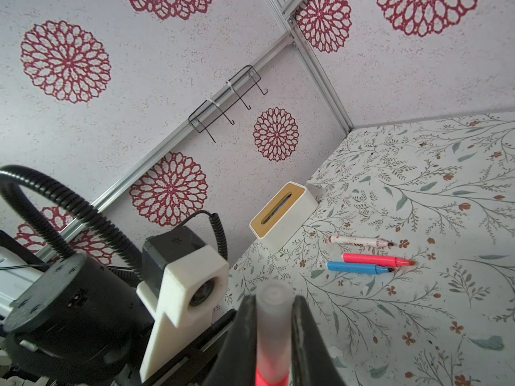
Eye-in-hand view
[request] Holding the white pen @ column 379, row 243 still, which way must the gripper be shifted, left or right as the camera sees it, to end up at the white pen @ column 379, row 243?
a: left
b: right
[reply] b
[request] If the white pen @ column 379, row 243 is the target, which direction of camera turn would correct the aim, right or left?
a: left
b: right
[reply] b
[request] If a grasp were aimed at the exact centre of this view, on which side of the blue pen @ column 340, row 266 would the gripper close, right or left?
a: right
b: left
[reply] b
